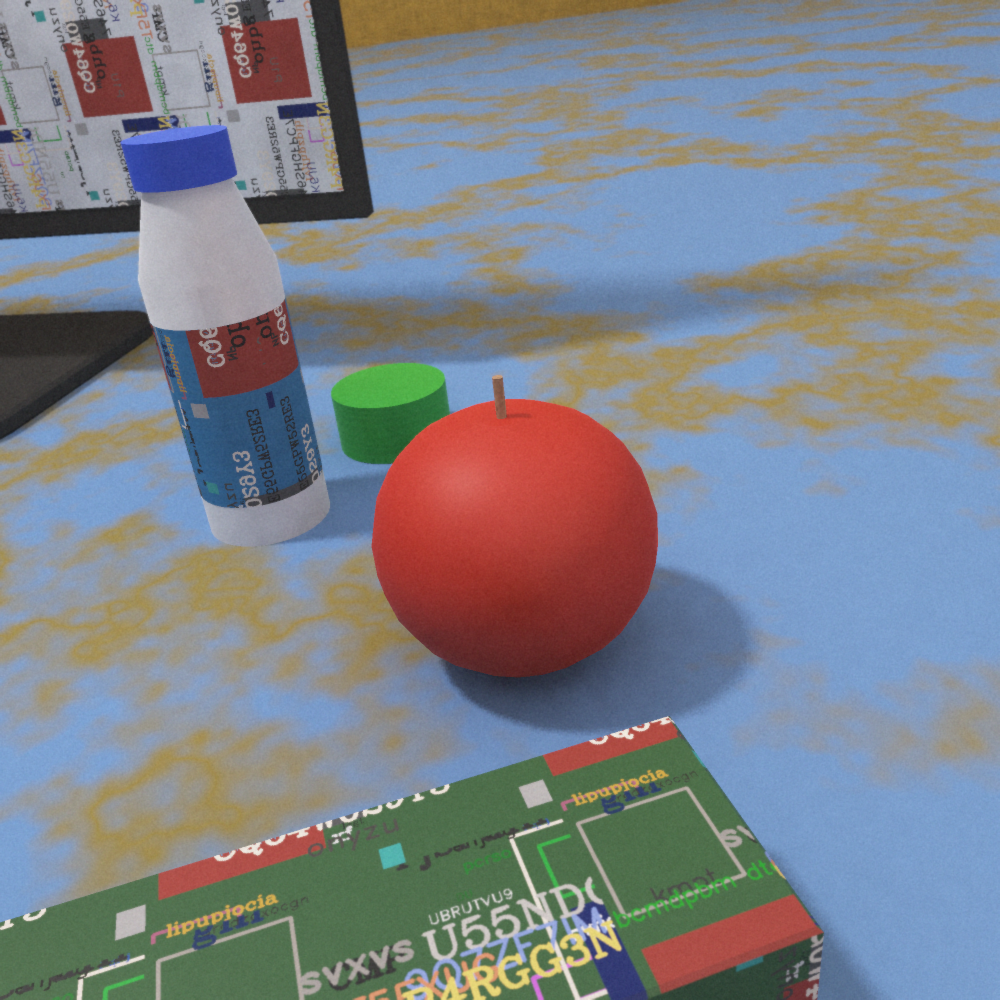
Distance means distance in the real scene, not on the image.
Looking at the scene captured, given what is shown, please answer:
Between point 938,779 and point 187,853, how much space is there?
162 mm

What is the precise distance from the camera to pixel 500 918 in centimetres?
14.1

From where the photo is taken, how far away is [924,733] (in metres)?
0.21

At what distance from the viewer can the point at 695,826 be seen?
6.00 inches

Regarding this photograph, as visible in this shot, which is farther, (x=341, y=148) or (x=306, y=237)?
(x=306, y=237)

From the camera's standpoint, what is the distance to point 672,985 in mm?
130

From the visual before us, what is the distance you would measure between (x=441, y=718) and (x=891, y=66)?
1275 millimetres

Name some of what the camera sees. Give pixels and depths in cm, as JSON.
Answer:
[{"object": "bottle", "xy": [225, 339], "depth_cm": 28.2}]

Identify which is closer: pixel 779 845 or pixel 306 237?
pixel 779 845

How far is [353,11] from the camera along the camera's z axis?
9.281ft

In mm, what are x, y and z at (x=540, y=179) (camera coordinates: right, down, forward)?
(35, -275, 810)

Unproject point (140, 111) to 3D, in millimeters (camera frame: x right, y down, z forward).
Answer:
(-152, -164, 398)

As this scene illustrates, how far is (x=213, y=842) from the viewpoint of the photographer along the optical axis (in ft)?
0.68

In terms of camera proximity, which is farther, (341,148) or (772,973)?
(341,148)

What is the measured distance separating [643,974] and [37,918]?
3.75 inches

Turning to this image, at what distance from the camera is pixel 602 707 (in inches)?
9.10

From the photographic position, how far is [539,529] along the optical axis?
0.21 m

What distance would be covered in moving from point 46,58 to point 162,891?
372mm
